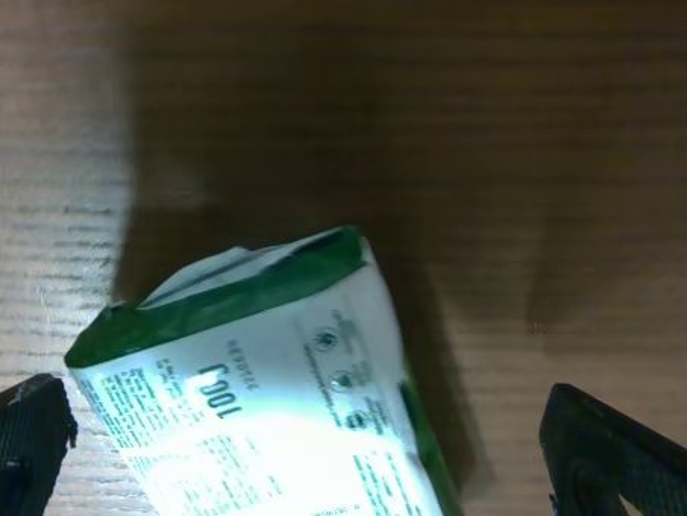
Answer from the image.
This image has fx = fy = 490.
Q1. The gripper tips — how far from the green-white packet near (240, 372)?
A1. 0.9 in

